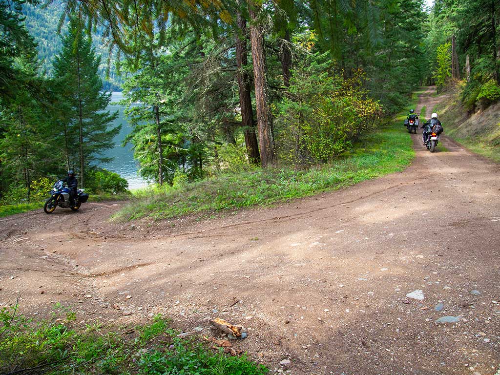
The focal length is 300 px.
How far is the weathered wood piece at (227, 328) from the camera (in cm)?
309.0
